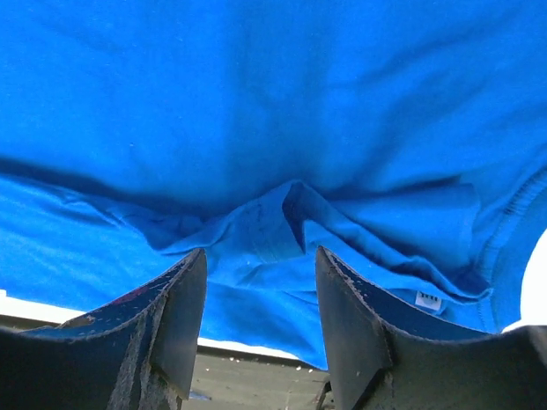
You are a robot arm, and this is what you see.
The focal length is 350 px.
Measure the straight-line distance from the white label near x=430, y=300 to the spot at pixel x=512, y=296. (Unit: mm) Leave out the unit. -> 43
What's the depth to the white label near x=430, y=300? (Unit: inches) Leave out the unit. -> 8.2
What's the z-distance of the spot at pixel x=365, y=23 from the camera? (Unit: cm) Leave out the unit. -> 13.8
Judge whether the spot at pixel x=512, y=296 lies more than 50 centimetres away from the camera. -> nope
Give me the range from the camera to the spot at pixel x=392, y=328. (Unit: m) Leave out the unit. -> 0.067
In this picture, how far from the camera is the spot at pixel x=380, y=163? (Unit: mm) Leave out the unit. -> 170
